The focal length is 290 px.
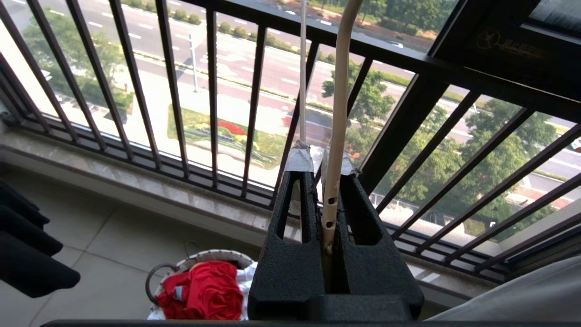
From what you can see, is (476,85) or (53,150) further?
(53,150)

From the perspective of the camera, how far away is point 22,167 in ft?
4.527

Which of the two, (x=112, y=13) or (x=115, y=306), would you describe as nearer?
(x=112, y=13)

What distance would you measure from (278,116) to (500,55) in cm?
54.6

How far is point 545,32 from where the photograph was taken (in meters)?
0.530

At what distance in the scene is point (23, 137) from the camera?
1253 millimetres

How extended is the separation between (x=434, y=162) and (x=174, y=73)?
0.795 m

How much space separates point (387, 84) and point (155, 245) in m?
1.208

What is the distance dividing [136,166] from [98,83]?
36.4 centimetres

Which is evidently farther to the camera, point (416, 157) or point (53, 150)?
point (53, 150)

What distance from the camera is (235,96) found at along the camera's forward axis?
86.1cm

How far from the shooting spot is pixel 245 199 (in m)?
1.199

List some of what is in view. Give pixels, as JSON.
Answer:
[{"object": "hanger", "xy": [335, 136]}]

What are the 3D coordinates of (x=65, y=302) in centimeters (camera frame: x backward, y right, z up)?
(-117.3, -91.0, -55.9)

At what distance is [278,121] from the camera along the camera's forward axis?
2.920 feet

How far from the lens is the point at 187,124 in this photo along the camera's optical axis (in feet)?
3.368

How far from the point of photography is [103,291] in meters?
1.216

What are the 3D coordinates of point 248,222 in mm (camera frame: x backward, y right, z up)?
(-1201, -177, -241)
